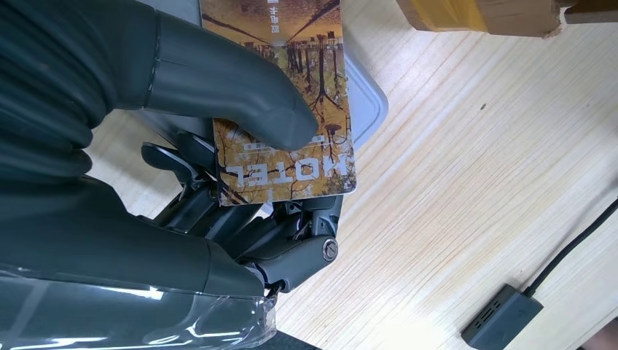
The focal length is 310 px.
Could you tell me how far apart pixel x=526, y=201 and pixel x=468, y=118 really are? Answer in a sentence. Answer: Going straight from pixel x=526, y=201 to pixel x=468, y=118 covers 3.6 in.
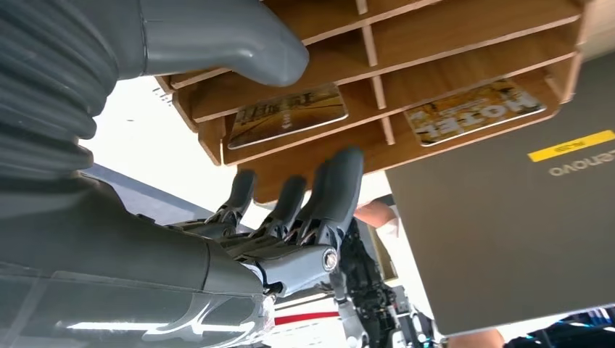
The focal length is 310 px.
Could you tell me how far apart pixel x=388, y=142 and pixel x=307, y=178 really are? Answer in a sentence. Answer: Going straight from pixel x=388, y=142 to pixel x=307, y=178 covers 2.1 in.
